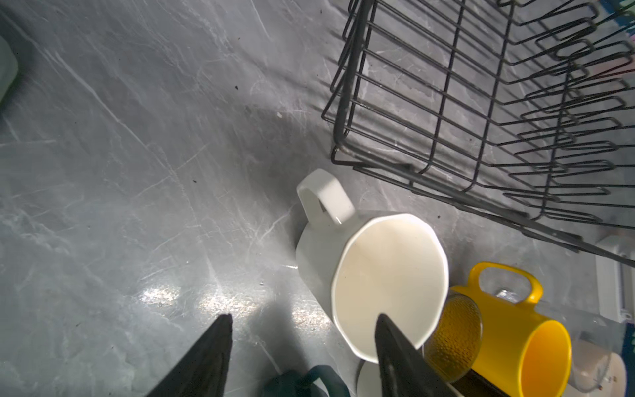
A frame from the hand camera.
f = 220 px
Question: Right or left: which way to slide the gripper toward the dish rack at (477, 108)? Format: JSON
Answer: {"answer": "right"}

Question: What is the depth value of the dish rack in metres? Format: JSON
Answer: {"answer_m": 0.300}

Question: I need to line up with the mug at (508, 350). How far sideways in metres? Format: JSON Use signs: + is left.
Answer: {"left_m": -0.187}

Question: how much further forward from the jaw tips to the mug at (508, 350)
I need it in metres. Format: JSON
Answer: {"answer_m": 0.060}

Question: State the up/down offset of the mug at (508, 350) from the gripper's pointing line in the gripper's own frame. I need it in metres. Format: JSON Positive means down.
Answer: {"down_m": 0.116}

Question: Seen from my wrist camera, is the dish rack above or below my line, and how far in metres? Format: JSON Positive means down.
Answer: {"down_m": -0.058}

